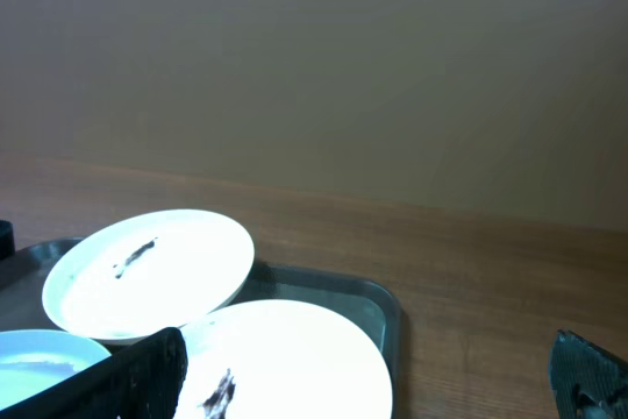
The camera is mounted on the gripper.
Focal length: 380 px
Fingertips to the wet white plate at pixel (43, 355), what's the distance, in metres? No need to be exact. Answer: about 0.32 m
